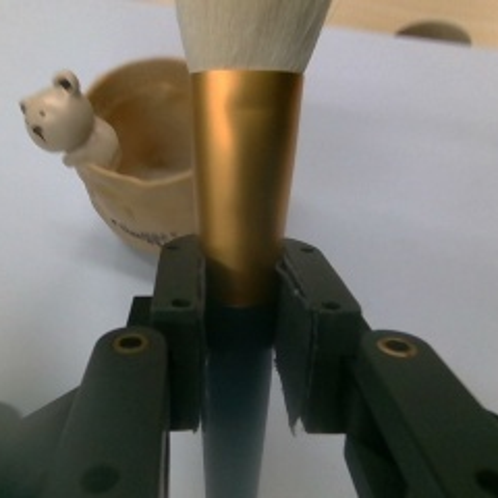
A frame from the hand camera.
[request] What is the true length of the gold ferrule at <247, 100>, not its size in pixels? [m] Number only.
[reply] 0.039
[request] I'm about to grab the gold ferrule at <247, 100>. How wide is it? [m] Number only.
[reply] 0.016
[request] I'd like the distance from the camera to the gold ferrule at <247, 100>. [m] Number only.
[reply] 0.070
[request] the depth at the makeup brush at <247, 36>? [m] Number only.
[reply] 0.067
